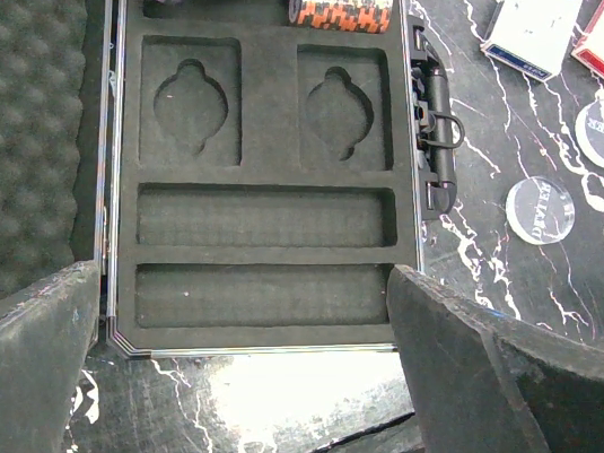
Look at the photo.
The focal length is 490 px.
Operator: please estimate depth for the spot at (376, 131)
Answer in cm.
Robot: 36 cm.
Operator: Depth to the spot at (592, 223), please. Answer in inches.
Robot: 18 in.
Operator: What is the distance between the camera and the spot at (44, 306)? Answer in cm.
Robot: 10 cm.
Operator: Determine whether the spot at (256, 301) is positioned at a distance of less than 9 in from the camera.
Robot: Nope.
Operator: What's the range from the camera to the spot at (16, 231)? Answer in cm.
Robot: 26 cm.
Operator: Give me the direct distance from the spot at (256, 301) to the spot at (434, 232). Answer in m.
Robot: 0.16 m.
